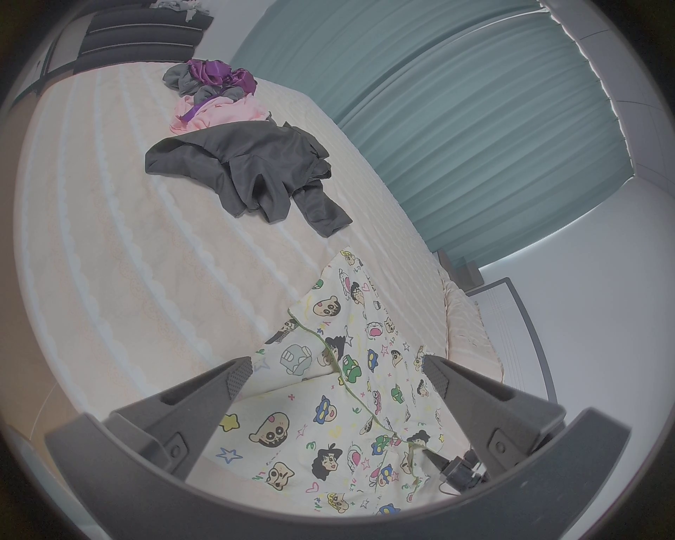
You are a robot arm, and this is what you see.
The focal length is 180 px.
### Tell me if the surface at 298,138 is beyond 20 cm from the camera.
yep

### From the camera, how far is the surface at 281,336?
about 24.2 cm

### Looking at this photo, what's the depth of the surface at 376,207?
about 77.0 cm

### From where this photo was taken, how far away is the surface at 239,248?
about 25.9 cm

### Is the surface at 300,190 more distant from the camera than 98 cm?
nope

